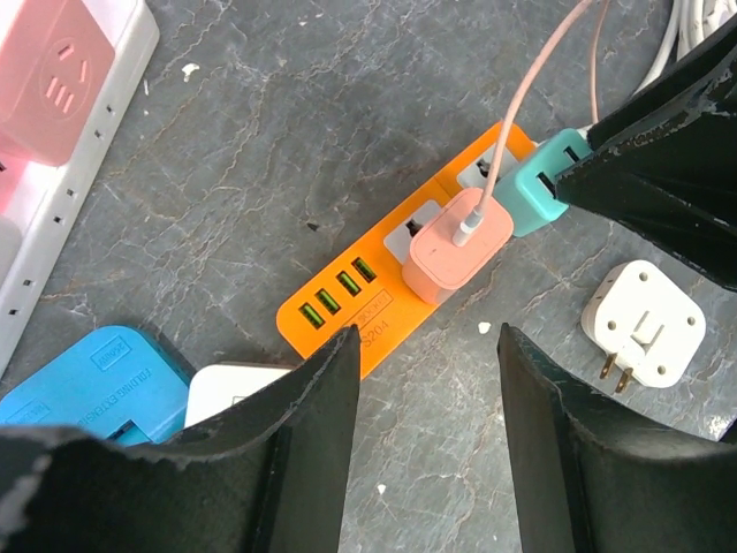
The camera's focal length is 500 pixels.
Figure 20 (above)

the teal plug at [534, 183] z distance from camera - 20.5 cm
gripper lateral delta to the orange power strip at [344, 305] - Left: 4.0 cm
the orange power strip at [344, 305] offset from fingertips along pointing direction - 5.3 cm
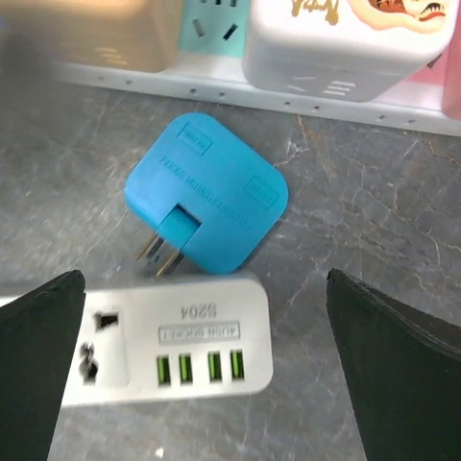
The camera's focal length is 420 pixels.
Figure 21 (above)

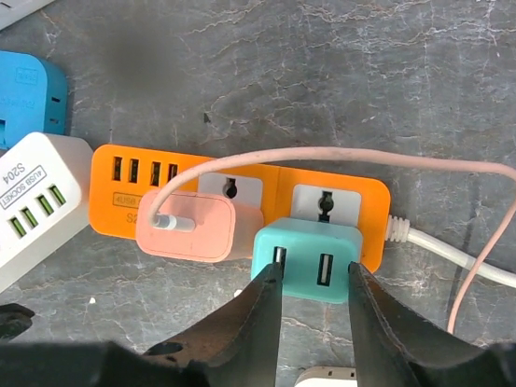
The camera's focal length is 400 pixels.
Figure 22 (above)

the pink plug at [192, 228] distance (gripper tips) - 5.3 cm
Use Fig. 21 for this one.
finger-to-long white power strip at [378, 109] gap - 10.1 cm
